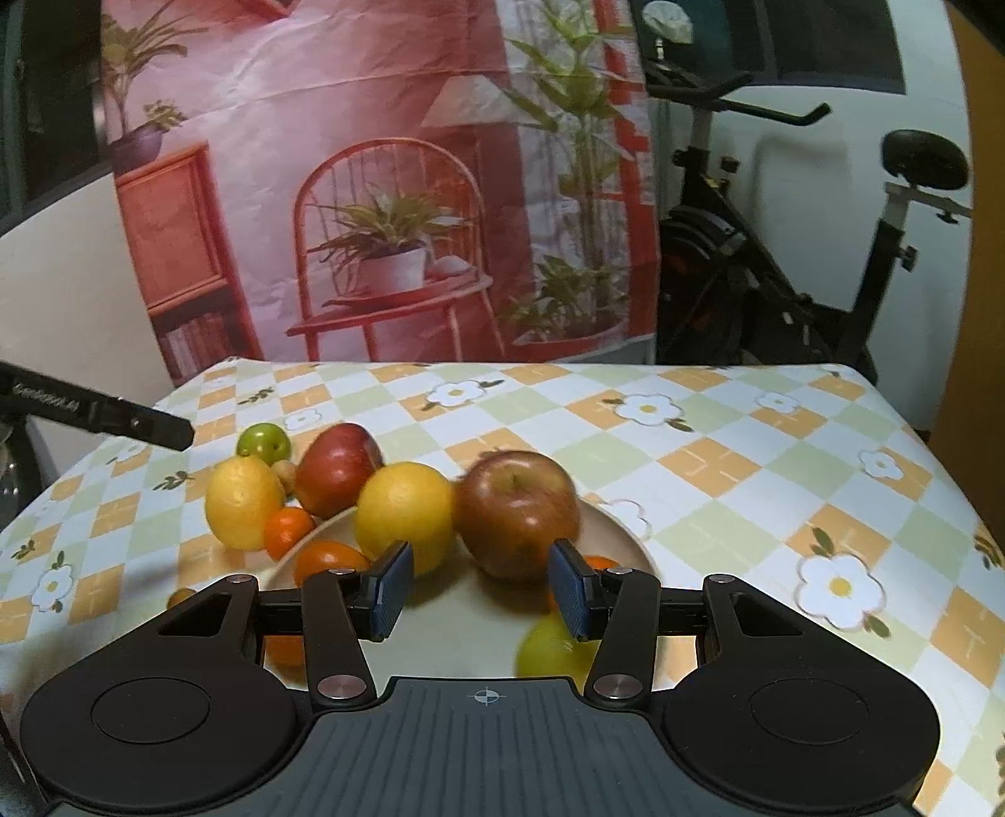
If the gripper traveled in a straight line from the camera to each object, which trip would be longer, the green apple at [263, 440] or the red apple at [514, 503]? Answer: the green apple
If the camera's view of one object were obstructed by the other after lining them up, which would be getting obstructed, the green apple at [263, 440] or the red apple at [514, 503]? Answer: the green apple
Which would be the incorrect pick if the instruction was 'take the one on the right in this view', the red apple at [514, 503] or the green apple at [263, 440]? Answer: the green apple
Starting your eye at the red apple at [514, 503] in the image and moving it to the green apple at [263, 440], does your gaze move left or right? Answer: left
